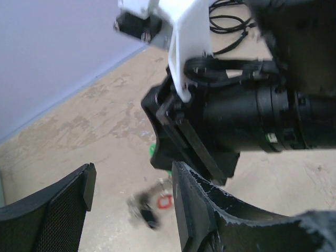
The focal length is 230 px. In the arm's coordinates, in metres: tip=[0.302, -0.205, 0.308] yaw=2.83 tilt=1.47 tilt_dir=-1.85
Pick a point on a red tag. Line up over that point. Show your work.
Red tag: at (165, 201)
Spot straight below the gripper: (183, 240)
Gap right in the image ~ -0.026 m
Gap up in the image ~ 0.067 m
Image right, in the arm's axes = (cos(yaw), sin(yaw)) = (cos(2.83), sin(2.83)) = (-0.952, 0.307)
Image up, in the arm's axes = (-sin(yaw), cos(yaw)) = (-0.307, -0.952)
Move = gap right * image right + gap up * image up = -0.026 * (-0.952, 0.307) + 0.067 * (-0.307, -0.952) = (0.004, -0.072) m
Goal = tip + move = (0.302, -0.205) + (0.004, -0.072) = (0.306, -0.277) m
Length of the move = sqrt(0.004**2 + (-0.072)**2) = 0.072 m
Lined up before moving (within 0.02 m)? 0.072 >= 0.02, so no
